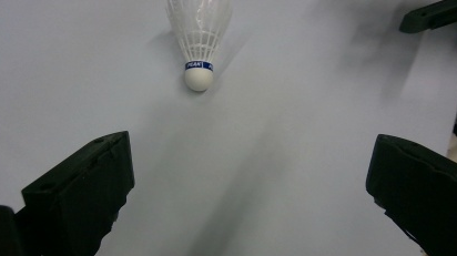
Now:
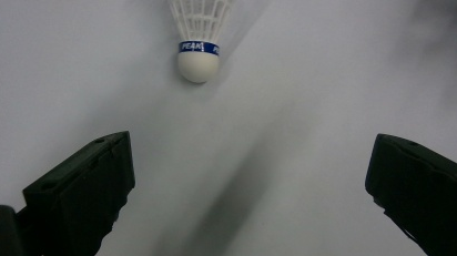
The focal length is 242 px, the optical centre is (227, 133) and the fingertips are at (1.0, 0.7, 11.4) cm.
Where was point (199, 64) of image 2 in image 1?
[199, 76]
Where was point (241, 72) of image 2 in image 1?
[229, 84]
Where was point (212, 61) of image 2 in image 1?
[208, 74]
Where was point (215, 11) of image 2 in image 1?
[209, 41]
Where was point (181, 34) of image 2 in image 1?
[186, 59]
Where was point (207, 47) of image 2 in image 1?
[205, 64]
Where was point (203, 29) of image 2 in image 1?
[201, 53]
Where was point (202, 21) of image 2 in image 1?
[200, 48]
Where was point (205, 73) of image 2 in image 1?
[204, 83]
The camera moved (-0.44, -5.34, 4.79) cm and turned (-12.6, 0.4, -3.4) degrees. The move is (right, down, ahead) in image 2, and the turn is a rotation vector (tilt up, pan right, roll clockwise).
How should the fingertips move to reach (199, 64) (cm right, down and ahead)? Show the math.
Match in image 1: (199, 76)
Lens distortion: small
Corrected for the turn = (199, 76) rotated by (12.6, -0.4, 3.4) degrees = (200, 14)
Shift in y = 14 − 64 = -50 px
Pixels from centre = 14 − 133 = -119 px
Depth = (focal length × move down − pixels from centre × move ahead) / shift = (242 × (-5.34) − (-119) × 4.79) / (-50) = (-1292.28 − (-570.01)) / (-50) = -722.27 / (-50) = 14.4 cm
Right of the camera = (x − centre x) × depth / focal length = (199 − 227) × 14.4 / 242 = -1.7 cm
Down from the camera = (y − centre y) × depth / focal length = (64 − 133) × 14.4 / 242 = -4.1 cm
Offset = (right, down, depth) − fingertips = (-1.7, -4.1, 14.4) − (1.0, 0.7, 11.4) = (-2.7, -4.8, 3.0) cm
Between the fingers? no
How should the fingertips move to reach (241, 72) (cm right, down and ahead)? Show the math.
Match in image 1: (229, 84)
Lens distortion: small
Corrected for the turn = (229, 84) rotated by (12.6, -0.4, 3.4) degrees = (232, 25)
Shift in y = 25 − 72 = -47 px
Pixels from centre = 25 − 133 = -108 px
Depth = (focal length × move down − pixels from centre × move ahead) / shift = (242 × (-5.34) − (-108) × 4.79) / (-47) = (-1292.28 − (-517.32)) / (-47) = -774.96 / (-47) = 16.5 cm
Right of the camera = (x − centre x) × depth / focal length = (241 − 227) × 16.5 / 242 = 1.0 cm
Down from the camera = (y − centre y) × depth / focal length = (72 − 133) × 16.5 / 242 = -4.2 cm
Offset = (right, down, depth) − fingertips = (1.0, -4.2, 16.5) − (1.0, 0.7, 11.4) = (0.0, -4.9, 5.1) cm
Between the fingers? no
